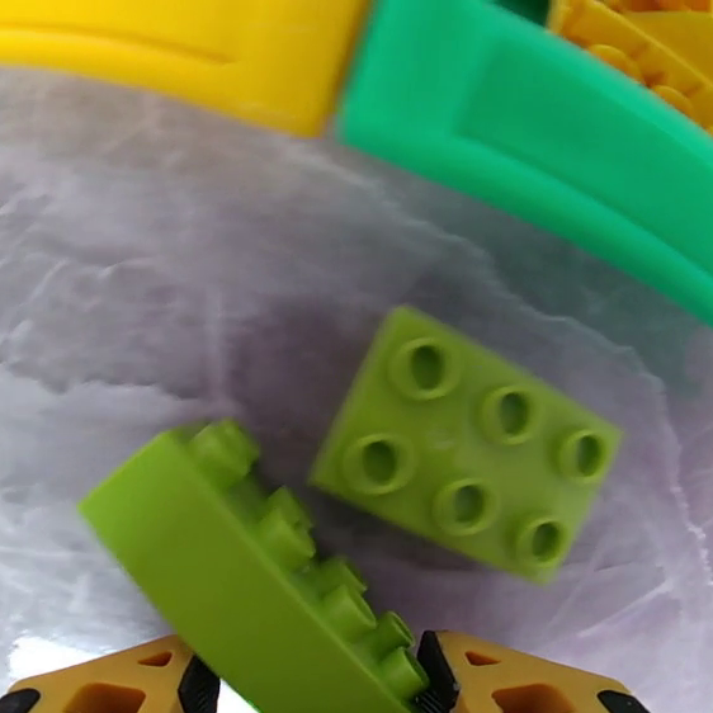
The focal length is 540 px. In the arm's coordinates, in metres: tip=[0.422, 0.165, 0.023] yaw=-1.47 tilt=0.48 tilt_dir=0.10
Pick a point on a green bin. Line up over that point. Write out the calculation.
Green bin: pixel (553, 165)
Going straight down, the gripper lands at: (326, 654)
Gap right in the image ~ 0.032 m
Gap up in the image ~ 0.079 m
Image right, in the arm's axes = (cos(yaw), sin(yaw)) = (cos(-1.47), sin(-1.47)) = (0.101, -0.995)
Image up, in the arm's axes = (-sin(yaw), cos(yaw)) = (0.995, 0.101)
Move = gap right * image right + gap up * image up = 0.032 * (0.101, -0.995) + 0.079 * (0.995, 0.101) = (0.082, -0.024) m
Target = tip + move = (0.422, 0.165) + (0.082, -0.024) = (0.504, 0.141) m
Length of the move = sqrt(0.082**2 + (-0.024)**2) = 0.085 m
Lined up before moving (within 0.02 m)? 0.085 >= 0.02, so no
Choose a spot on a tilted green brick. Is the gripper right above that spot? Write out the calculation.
Tilted green brick: pixel (236, 571)
Going straight down, the gripper lands at: (326, 654)
Gap right in the image ~ -0.013 m
Gap up in the image ~ 0.023 m
Image right, in the arm's axes = (cos(yaw), sin(yaw)) = (cos(-1.47), sin(-1.47)) = (0.101, -0.995)
Image up, in the arm's axes = (-sin(yaw), cos(yaw)) = (0.995, 0.101)
Move = gap right * image right + gap up * image up = -0.013 * (0.101, -0.995) + 0.023 * (0.995, 0.101) = (0.022, 0.015) m
Target = tip + move = (0.422, 0.165) + (0.022, 0.015) = (0.444, 0.180) m
Length of the move = sqrt(0.022**2 + 0.015**2) = 0.027 m
Lined up (within 0.02 m)? 0.027 >= 0.02, so no
